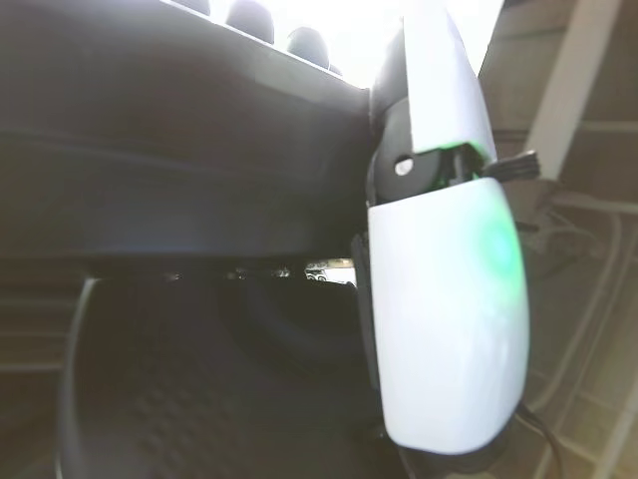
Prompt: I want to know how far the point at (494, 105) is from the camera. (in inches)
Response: Close to 72.7 inches.

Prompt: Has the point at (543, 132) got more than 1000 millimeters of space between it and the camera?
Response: yes

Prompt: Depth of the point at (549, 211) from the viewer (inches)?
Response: 73.0 inches from the camera.

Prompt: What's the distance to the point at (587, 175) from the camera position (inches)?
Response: 67.7 inches, roughly.

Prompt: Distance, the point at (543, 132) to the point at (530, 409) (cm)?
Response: It's about 165.7 centimeters.

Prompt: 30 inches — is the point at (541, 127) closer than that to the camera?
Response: no

